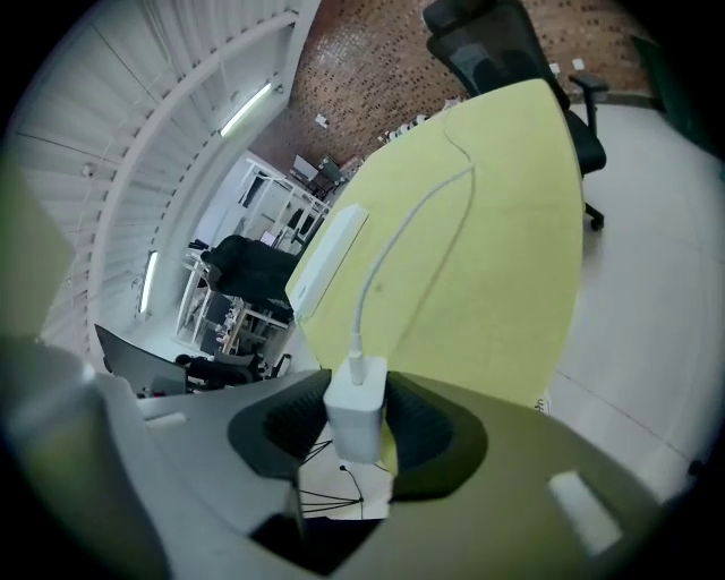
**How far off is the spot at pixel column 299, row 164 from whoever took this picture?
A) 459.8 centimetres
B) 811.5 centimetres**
A) 459.8 centimetres

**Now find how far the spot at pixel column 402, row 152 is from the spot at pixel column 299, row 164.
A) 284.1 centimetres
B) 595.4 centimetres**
B) 595.4 centimetres

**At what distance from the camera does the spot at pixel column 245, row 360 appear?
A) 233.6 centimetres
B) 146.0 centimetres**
B) 146.0 centimetres

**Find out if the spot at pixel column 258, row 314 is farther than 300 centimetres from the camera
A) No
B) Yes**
A) No

